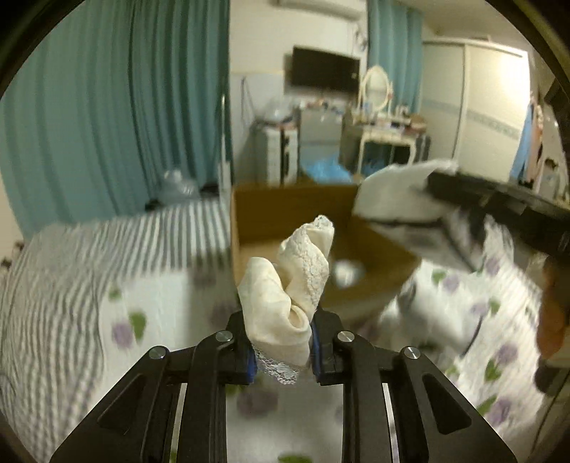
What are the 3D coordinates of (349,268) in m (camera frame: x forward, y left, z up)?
(0.313, -0.101, -0.043)

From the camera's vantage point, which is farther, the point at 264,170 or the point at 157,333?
the point at 264,170

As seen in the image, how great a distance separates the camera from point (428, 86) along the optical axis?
1.637 m

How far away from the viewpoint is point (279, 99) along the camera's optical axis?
1.626 meters

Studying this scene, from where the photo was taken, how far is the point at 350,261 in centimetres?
33.9

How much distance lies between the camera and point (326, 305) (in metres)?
0.208

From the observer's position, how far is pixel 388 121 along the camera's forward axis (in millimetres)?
1765

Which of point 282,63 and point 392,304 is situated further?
point 282,63

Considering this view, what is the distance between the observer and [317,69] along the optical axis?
152.2cm

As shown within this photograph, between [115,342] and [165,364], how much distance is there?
0.264 metres

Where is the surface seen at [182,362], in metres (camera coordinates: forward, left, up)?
(0.067, 0.037, -0.046)

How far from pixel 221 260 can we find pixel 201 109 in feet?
6.040

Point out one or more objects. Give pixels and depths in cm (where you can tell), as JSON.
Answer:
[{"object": "pack", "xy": [395, 192]}, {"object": "grey checked bedspread", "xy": [89, 249]}, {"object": "cream lace cloth", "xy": [289, 285]}, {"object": "wall TV", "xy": [326, 71], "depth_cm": 154.7}, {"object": "open cardboard box", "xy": [249, 221], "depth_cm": 34.0}]

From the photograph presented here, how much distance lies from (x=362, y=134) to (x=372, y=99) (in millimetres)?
573

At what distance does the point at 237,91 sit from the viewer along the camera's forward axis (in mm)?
1563

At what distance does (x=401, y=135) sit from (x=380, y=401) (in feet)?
7.488

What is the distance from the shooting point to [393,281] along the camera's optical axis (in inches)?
8.65

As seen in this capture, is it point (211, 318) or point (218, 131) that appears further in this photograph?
point (218, 131)
